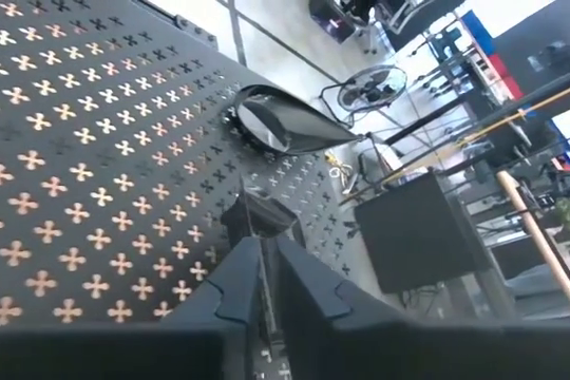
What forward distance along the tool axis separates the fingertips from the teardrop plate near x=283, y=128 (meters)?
0.099 m
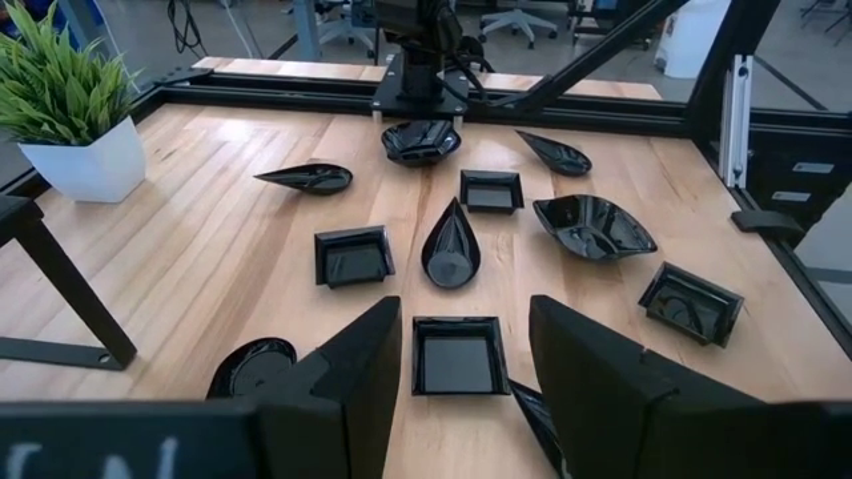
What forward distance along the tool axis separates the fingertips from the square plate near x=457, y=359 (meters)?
0.153 m
